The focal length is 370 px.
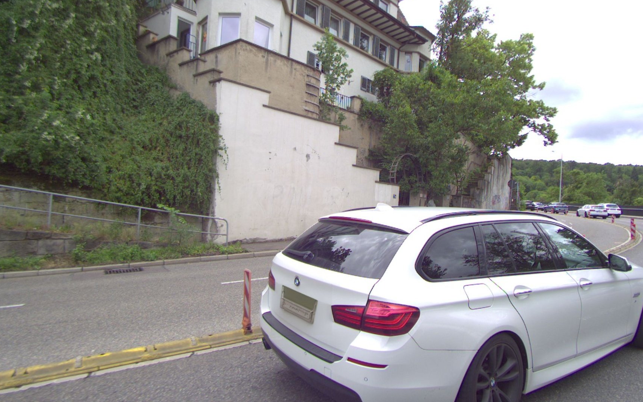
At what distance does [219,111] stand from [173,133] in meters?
1.73

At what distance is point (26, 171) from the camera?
9.61 meters

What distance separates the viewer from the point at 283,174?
528 inches

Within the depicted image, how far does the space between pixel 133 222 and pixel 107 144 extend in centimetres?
239

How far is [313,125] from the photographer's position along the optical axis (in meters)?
14.3

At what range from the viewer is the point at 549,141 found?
2984 centimetres

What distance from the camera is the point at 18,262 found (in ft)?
26.3

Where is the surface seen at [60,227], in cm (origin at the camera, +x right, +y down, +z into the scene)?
(-648, 62, 895)

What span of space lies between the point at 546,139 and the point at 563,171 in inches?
2289

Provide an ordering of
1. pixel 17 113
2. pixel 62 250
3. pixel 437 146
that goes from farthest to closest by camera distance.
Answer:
pixel 437 146 > pixel 17 113 > pixel 62 250

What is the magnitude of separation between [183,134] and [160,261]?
14.6 feet

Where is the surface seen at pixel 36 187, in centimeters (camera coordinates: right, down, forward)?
(-762, -35, 961)

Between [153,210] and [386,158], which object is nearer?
[153,210]

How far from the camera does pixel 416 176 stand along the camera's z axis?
63.1 ft

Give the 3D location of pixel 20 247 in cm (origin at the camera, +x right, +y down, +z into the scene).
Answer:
(-689, 104, 823)

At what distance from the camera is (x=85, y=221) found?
33.4ft

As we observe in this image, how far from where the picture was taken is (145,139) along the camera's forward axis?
11492mm

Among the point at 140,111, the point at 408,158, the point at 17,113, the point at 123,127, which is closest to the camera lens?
the point at 17,113

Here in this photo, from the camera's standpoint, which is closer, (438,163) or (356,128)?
(438,163)

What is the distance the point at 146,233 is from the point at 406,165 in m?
14.5

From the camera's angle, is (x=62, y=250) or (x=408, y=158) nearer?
(x=62, y=250)

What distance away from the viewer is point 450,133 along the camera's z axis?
1719 centimetres

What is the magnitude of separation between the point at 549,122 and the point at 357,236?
3356 cm
